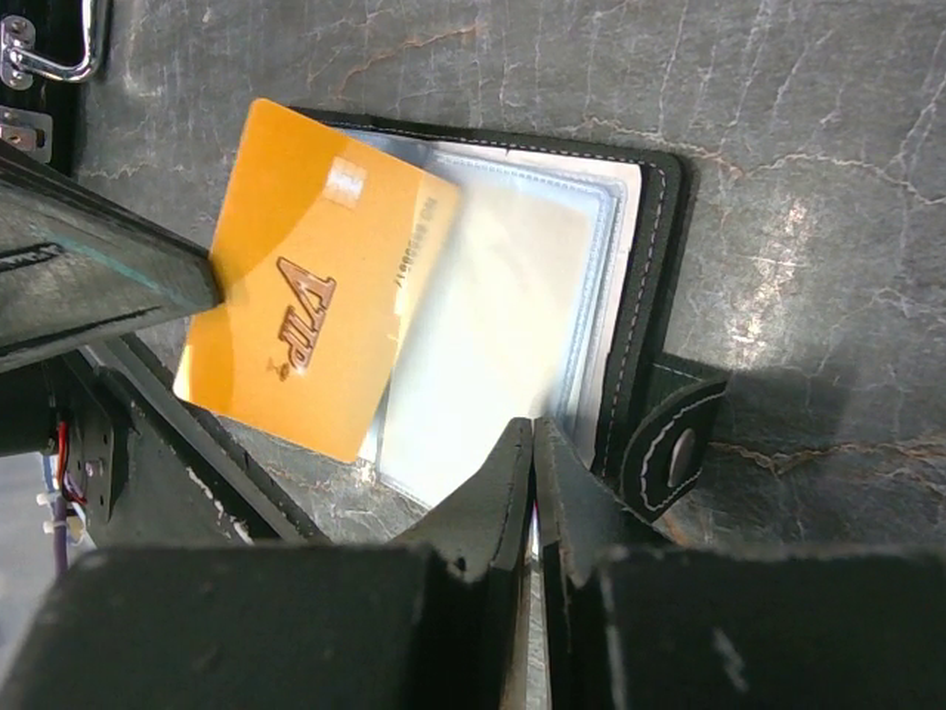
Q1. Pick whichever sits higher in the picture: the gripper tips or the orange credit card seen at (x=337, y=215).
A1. the orange credit card seen at (x=337, y=215)

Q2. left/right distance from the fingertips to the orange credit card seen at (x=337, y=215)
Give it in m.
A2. left by 0.050

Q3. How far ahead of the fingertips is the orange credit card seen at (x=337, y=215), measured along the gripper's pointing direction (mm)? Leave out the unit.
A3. 47

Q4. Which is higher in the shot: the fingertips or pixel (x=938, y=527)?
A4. the fingertips

